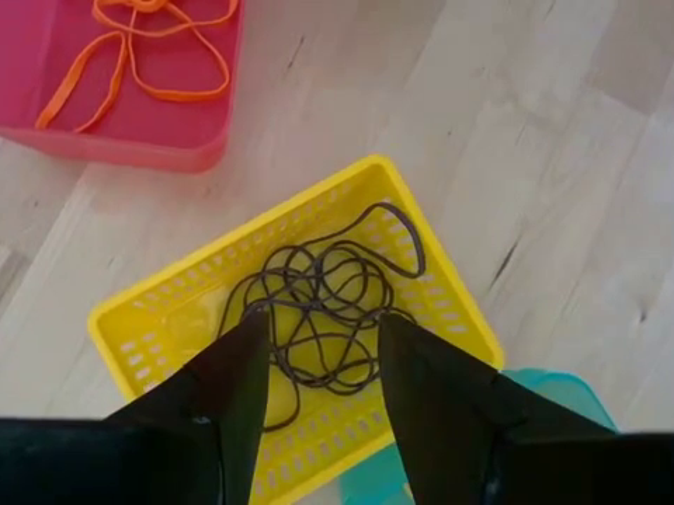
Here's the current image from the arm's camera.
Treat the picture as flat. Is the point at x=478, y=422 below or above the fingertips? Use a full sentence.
In the picture, the point at x=478, y=422 is below the fingertips.
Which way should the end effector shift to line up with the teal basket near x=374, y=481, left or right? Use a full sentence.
Relative to my fingers, the teal basket near x=374, y=481 is on my right.
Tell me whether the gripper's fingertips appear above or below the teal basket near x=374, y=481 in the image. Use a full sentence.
In the image, the gripper's fingertips are above the teal basket near x=374, y=481.
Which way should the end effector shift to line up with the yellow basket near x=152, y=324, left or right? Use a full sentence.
Relative to my fingers, the yellow basket near x=152, y=324 is on my left.
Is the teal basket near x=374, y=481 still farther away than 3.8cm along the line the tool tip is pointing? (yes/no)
Yes
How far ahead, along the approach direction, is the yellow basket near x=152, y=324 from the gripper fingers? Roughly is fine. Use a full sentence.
Measured along the approach axis, the fingertips are short of the yellow basket near x=152, y=324 by 12cm.
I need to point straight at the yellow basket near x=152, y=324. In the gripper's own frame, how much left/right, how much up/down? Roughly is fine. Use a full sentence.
The alignment correction needed for the yellow basket near x=152, y=324 in the tool frame is 7cm left and 6cm down.
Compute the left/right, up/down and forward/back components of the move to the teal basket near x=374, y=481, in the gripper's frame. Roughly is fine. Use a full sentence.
The hand-frame displacement from the fingertips to the teal basket near x=374, y=481 is 5cm right, 15cm down and 10cm forward.
